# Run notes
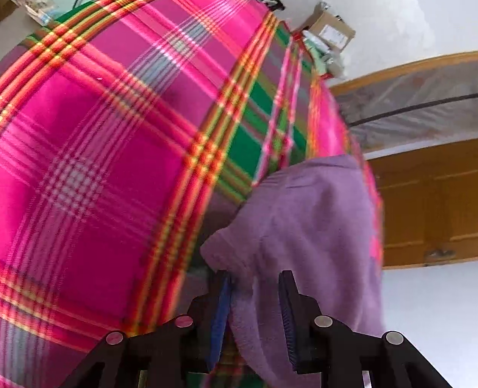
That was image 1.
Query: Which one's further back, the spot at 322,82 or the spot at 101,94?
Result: spot at 322,82
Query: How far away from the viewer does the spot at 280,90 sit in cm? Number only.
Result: 27.9
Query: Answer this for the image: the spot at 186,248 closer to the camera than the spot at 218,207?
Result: Yes.
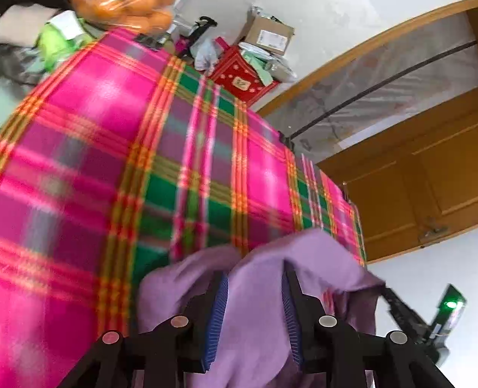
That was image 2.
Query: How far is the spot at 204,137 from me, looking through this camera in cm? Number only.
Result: 31.3
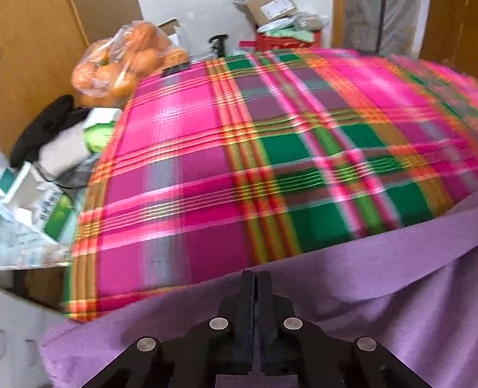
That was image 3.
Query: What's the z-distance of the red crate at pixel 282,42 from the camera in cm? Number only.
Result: 81.9
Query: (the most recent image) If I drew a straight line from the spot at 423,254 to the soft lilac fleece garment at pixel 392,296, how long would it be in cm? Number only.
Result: 3.1
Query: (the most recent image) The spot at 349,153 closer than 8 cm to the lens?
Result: No.
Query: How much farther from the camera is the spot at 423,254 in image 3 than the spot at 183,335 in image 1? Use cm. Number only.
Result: 3.0
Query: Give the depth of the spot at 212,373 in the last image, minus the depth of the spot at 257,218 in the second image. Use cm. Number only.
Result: -26.5
